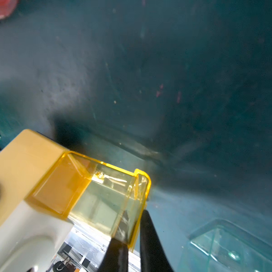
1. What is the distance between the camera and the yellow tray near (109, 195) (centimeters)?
The picture puts the yellow tray near (109, 195) at a depth of 10.2 cm.
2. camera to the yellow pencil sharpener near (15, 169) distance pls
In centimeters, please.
The z-distance from the camera to the yellow pencil sharpener near (15, 169) is 9.1 cm.
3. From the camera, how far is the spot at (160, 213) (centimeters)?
From the viewpoint of this photo, the spot at (160, 213) is 11.9 cm away.
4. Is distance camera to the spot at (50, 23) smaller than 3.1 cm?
Nope.
